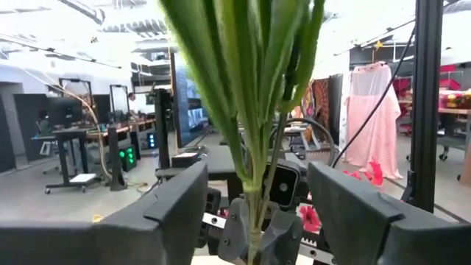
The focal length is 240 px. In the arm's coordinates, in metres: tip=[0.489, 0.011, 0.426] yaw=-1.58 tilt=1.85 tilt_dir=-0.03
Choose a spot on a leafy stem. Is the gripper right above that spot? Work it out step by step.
Leafy stem: pixel (253, 147)
Where the gripper would land: (259, 176)
Error right in the picture ≈ -0.002 m
Error up in the picture ≈ -0.002 m
Picture right, in the arm's axes = (cos(yaw), sin(yaw)) = (cos(-1.58), sin(-1.58)) = (-0.009, -1.000)
Picture up, in the arm's axes = (-sin(yaw), cos(yaw)) = (1.000, -0.009)
Move = error right * picture right + error up * picture up = -0.002 * (-0.009, -1.000) + (-0.002) * (1.000, -0.009) = (-0.002, 0.002) m
Target = tip + move = (0.489, 0.011) + (-0.002, 0.002) = (0.487, 0.013) m
Distance to move = sqrt((-0.002)^2 + 0.002^2) = 0.003 m
Lined up (within 0.02 m)? 0.003 < 0.02, so yes
